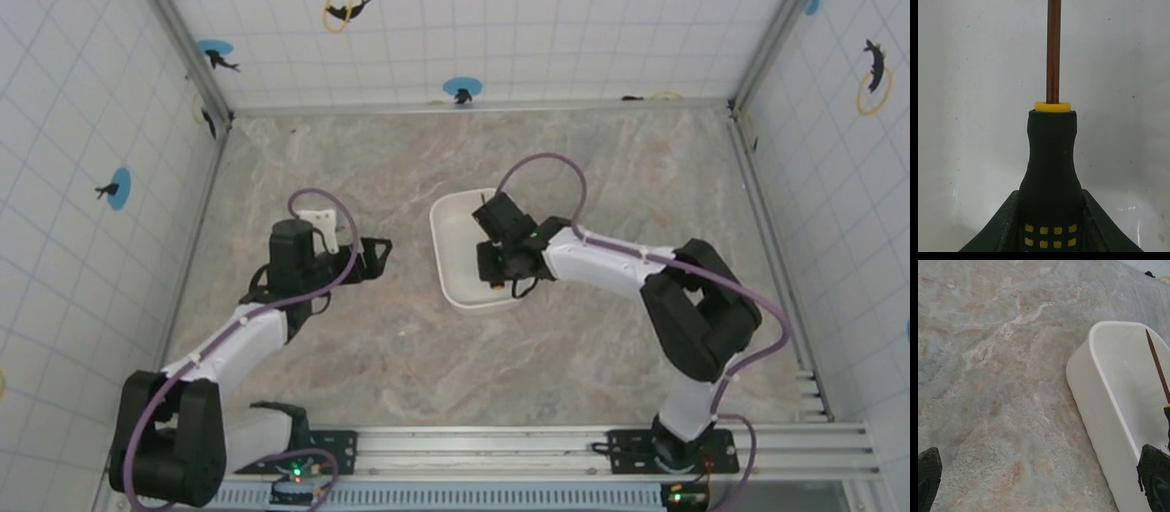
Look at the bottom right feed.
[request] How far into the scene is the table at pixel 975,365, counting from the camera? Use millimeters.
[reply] ~214 millimeters
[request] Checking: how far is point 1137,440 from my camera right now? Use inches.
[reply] ~11.3 inches
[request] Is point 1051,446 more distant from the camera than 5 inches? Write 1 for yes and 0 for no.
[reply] 1
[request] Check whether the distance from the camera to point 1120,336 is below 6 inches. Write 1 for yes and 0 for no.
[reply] 0
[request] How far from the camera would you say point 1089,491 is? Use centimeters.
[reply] ~22.3 centimeters
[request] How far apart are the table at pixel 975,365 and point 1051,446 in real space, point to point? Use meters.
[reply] ~0.119 meters
